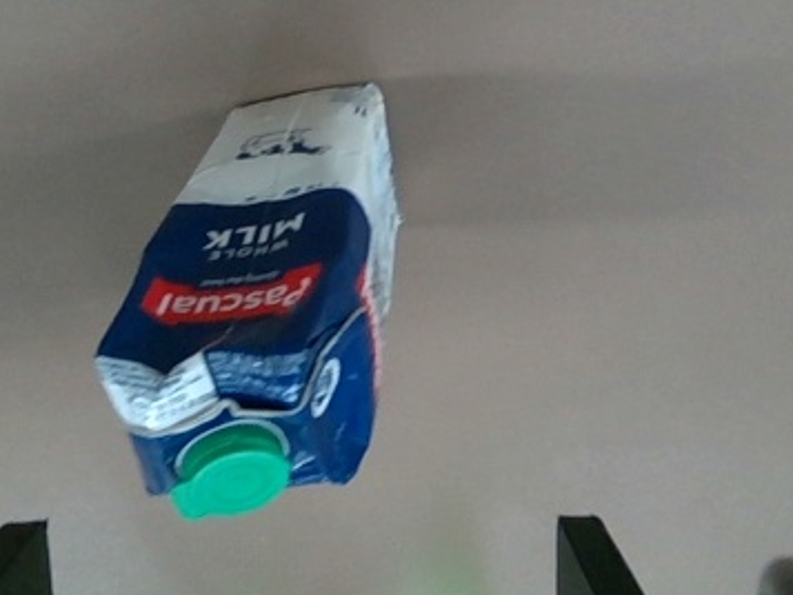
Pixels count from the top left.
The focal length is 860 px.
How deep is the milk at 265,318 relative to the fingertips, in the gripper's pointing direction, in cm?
~8.8 cm
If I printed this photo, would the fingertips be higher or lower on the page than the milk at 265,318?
Lower
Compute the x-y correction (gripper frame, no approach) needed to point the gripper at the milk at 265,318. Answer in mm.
Left 16 mm, up 21 mm
